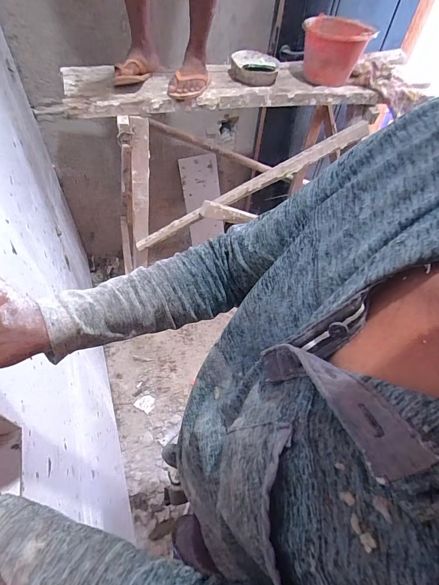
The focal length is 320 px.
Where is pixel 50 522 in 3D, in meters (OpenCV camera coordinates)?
(-0.156, 0.213, 0.293)

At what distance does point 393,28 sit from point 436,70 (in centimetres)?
30.0

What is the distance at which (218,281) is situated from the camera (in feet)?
1.298

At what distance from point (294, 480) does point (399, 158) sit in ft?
0.754

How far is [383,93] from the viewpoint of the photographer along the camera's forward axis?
127.4cm

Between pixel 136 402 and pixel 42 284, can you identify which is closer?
pixel 42 284

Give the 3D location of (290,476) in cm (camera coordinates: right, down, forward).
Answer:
(4.3, 11.3, 19.8)

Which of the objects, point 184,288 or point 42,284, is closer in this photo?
point 184,288

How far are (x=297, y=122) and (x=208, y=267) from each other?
161.6 cm

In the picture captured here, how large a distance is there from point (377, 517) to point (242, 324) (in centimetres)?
20.1

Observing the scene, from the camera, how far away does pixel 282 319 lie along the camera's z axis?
0.272 m

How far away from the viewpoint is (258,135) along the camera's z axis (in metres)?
1.752

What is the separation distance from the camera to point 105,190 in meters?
1.700

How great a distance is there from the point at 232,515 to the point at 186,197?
1788 millimetres

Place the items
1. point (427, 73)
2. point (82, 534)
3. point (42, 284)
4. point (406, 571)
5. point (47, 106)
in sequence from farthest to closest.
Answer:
point (427, 73)
point (47, 106)
point (42, 284)
point (82, 534)
point (406, 571)

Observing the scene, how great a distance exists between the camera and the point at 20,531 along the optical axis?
27.4 centimetres

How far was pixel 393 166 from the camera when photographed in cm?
23.9

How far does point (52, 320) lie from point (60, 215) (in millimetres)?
1293

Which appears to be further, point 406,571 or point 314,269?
point 314,269

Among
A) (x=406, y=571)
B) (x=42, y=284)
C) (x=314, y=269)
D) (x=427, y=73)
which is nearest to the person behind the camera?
(x=406, y=571)

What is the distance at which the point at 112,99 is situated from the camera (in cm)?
100.9

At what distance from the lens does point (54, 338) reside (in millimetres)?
287

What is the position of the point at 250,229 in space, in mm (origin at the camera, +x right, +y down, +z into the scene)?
(36, -73, 377)
